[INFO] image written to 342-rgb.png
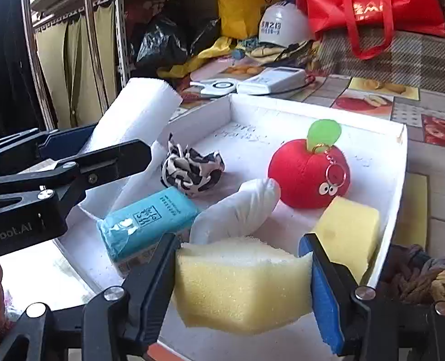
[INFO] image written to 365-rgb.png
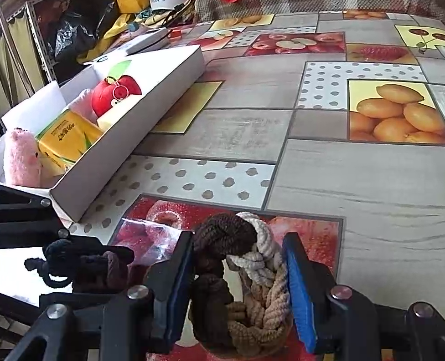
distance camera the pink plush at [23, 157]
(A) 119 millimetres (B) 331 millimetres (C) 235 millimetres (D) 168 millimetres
C
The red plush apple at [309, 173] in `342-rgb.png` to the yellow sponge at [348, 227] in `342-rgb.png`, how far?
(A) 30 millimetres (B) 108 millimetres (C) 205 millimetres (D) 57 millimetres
D
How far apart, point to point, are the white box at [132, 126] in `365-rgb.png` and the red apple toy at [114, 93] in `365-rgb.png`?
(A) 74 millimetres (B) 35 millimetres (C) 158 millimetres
A
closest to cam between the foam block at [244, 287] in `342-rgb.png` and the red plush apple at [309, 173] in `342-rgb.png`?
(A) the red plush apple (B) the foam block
B
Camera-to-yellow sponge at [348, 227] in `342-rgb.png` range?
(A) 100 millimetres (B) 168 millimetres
B
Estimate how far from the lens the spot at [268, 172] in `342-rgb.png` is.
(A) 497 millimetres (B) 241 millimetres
B
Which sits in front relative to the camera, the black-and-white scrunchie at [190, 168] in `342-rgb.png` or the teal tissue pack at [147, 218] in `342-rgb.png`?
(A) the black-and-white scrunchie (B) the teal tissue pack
B
